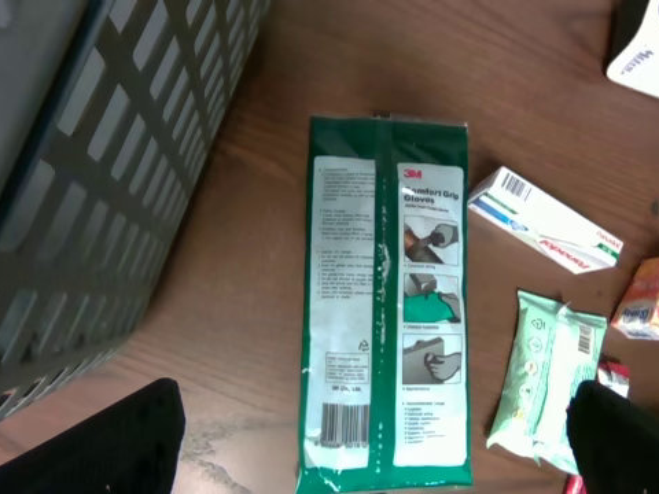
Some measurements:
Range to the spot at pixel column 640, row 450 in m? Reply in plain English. It's 0.066 m away.
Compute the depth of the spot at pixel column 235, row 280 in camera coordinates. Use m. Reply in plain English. Close to 0.361 m.
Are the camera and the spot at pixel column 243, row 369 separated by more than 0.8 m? no
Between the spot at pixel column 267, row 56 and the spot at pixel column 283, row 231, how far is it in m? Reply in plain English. I get 0.155 m.
